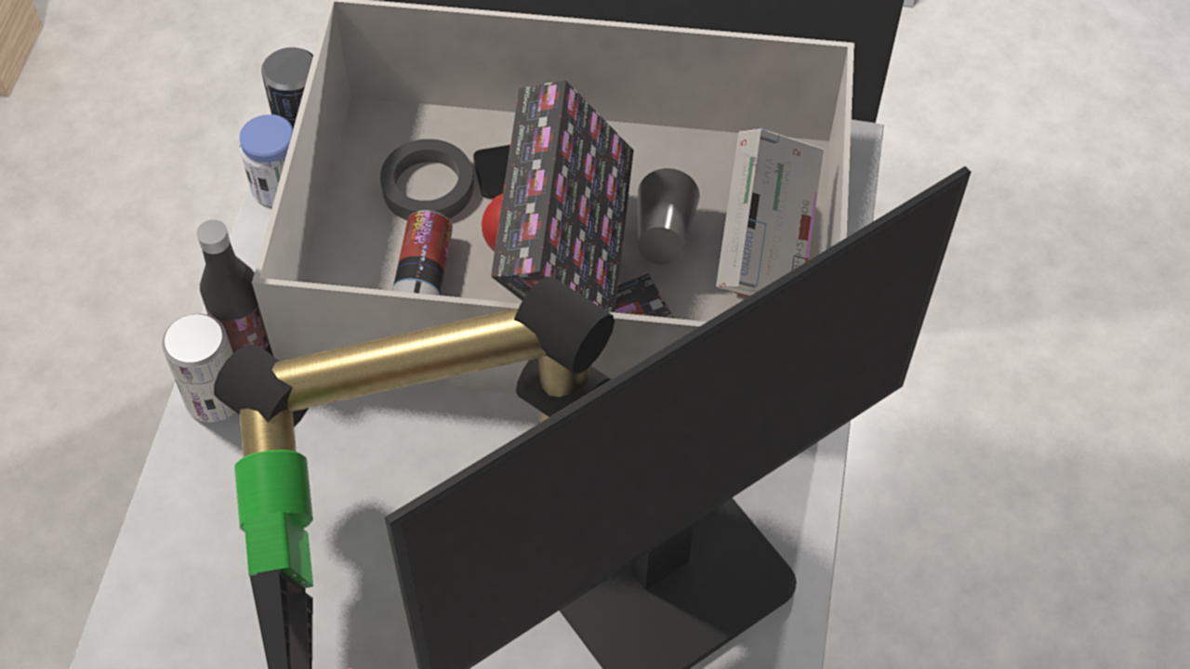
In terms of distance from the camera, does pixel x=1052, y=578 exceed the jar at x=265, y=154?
Yep
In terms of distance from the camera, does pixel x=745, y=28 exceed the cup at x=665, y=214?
Yep
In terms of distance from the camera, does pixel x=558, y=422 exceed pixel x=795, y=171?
Nope
